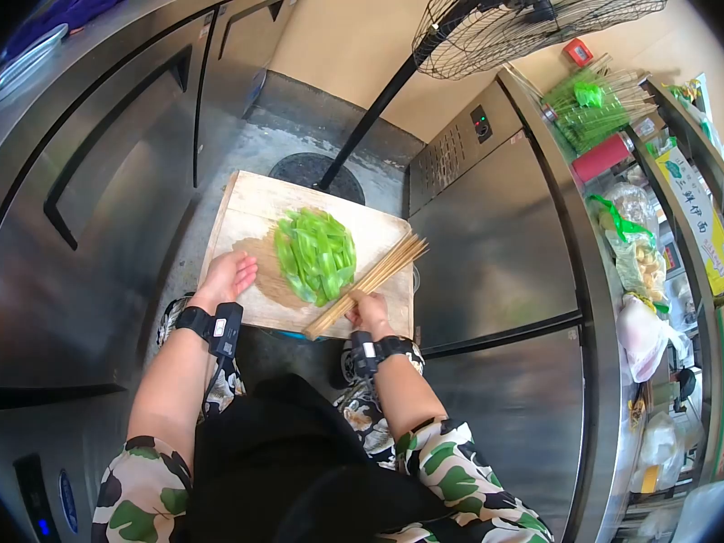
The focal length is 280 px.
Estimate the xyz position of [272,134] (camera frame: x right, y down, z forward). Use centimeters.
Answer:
(-40.3, -62.1, 110.7)

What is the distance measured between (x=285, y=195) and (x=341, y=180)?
602mm

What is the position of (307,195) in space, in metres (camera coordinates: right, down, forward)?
(-0.129, -0.180, 0.637)

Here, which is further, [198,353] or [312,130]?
[312,130]

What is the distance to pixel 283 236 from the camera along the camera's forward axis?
22.47 inches

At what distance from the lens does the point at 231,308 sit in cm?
31.5

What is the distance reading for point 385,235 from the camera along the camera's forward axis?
0.72 metres

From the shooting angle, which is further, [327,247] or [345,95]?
[345,95]

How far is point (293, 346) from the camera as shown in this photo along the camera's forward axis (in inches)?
33.39

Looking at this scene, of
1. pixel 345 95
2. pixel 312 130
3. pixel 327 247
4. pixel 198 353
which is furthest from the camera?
pixel 312 130

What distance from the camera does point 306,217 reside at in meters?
0.59

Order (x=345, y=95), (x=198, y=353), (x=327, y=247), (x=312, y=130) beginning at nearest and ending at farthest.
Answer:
(x=198, y=353) < (x=327, y=247) < (x=345, y=95) < (x=312, y=130)

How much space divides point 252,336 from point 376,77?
41.24 inches

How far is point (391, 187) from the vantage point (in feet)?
4.59

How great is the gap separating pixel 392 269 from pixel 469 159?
1.882ft

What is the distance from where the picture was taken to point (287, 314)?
526mm

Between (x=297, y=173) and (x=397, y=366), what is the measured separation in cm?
89.1

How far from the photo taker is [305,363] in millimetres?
856

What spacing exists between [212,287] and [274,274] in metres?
0.20

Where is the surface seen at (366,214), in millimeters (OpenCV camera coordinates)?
(11, -147, 714)

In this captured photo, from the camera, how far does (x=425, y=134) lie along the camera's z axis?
3.917ft

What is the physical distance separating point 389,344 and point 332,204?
0.39 m
